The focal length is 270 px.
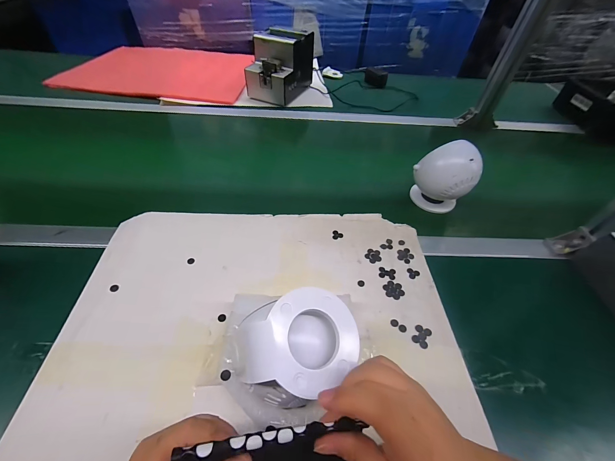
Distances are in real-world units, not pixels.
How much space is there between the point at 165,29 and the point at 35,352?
3.635 ft

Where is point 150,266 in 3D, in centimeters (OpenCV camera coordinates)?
(-23.1, 5.3, 39.5)

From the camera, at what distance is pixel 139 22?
95.9cm

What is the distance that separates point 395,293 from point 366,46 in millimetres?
1014

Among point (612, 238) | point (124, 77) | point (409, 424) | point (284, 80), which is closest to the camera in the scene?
point (409, 424)

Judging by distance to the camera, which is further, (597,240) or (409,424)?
(597,240)

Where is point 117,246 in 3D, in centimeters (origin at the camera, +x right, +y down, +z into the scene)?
(-28.9, 2.5, 40.9)

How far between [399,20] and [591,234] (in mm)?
936

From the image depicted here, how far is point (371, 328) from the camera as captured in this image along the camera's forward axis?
1.164ft

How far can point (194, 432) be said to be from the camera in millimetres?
178

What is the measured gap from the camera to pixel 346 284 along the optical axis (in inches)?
15.48

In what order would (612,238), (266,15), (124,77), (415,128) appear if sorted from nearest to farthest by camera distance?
(612,238) < (124,77) < (266,15) < (415,128)

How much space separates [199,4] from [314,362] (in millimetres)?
1169

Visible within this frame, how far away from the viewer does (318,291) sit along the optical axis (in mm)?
245

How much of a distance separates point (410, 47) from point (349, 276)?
1039mm

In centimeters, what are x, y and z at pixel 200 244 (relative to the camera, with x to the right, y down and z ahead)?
(-17.0, 2.3, 42.7)

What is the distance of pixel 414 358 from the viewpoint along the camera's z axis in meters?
0.334

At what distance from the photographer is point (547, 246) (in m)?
0.473

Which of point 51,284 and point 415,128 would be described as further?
point 415,128

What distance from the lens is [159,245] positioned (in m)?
0.417

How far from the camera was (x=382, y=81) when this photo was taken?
888 millimetres

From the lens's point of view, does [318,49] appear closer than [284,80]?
No

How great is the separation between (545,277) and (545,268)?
0.014 metres
